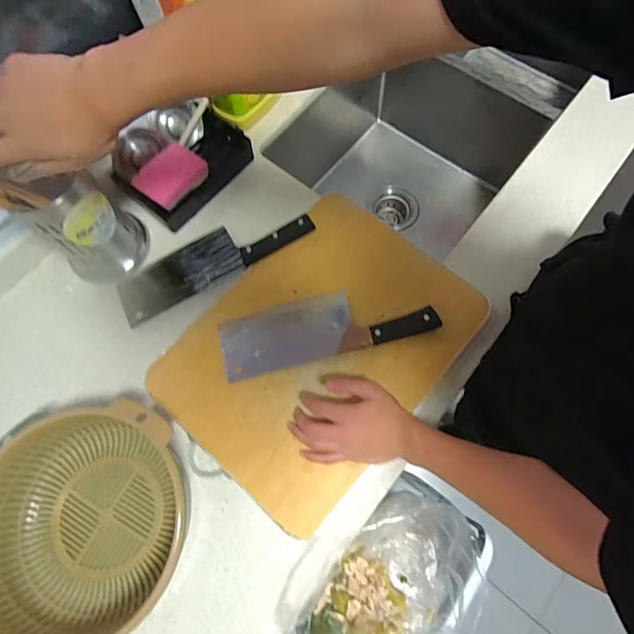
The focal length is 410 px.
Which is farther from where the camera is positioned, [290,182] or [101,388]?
[290,182]

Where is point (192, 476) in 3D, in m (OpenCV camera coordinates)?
(-0.153, 0.196, 0.498)

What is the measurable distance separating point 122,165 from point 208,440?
41.4 centimetres

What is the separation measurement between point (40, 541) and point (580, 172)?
2.887 feet

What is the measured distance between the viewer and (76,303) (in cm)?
58.0

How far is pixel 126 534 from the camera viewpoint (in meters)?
0.486

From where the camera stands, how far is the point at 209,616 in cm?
46.4

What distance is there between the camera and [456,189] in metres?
0.889

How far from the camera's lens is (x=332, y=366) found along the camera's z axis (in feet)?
1.742

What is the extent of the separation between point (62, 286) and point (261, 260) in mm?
291

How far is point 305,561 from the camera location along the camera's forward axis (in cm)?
47.5

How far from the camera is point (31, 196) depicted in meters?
0.432

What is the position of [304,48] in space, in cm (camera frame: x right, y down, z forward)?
(-0.7, -15.9, 23.9)

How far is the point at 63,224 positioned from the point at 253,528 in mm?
427

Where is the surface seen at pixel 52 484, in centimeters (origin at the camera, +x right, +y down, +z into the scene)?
(-32.3, 20.5, 49.5)

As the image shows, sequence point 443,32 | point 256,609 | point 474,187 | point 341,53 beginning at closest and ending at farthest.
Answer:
point 443,32 → point 341,53 → point 256,609 → point 474,187

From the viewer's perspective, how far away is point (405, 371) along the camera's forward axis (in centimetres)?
53.1

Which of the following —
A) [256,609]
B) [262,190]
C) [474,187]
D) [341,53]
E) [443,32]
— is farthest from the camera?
[474,187]

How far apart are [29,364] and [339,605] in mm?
517

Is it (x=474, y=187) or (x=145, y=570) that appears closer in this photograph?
(x=145, y=570)

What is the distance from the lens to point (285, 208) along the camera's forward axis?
611 millimetres

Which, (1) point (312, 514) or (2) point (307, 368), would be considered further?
(2) point (307, 368)

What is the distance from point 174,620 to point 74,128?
0.515 metres
